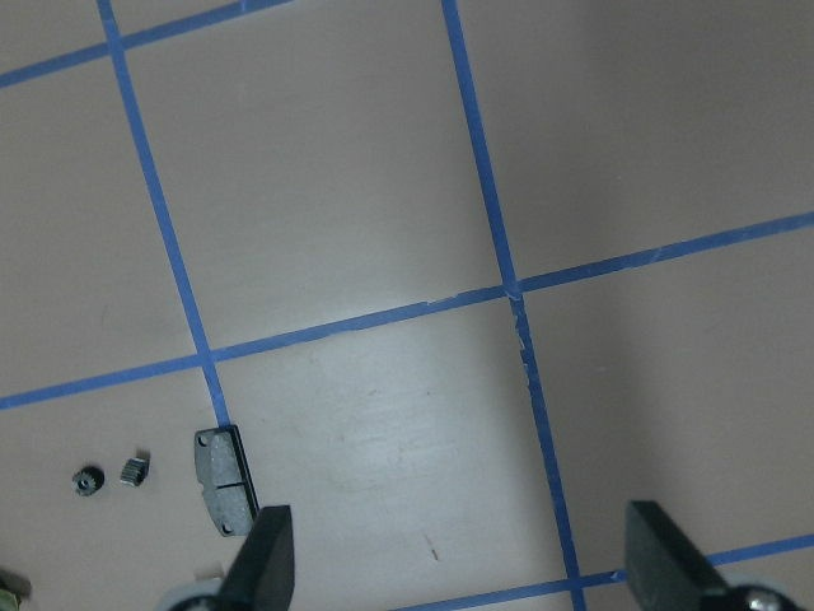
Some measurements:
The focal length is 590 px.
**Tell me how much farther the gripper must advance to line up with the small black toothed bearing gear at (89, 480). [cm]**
approximately 29.4 centimetres

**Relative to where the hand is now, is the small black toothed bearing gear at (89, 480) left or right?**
left

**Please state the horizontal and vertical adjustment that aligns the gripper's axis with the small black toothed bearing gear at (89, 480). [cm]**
26.9 centimetres to the left / 11.4 centimetres down

